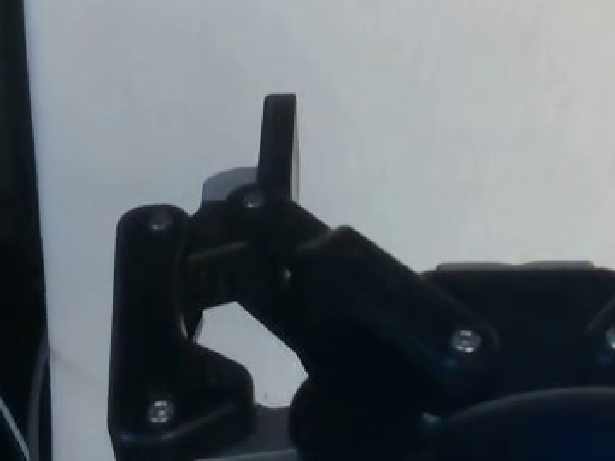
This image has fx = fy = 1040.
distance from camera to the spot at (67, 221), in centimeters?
67.5 cm from the camera.

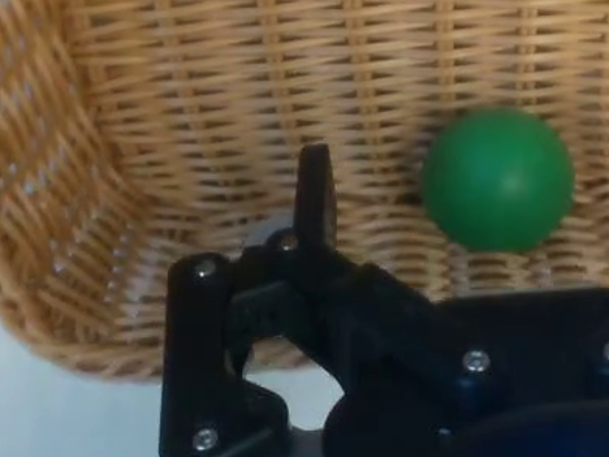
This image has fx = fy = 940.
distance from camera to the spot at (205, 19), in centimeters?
28.4 cm from the camera.

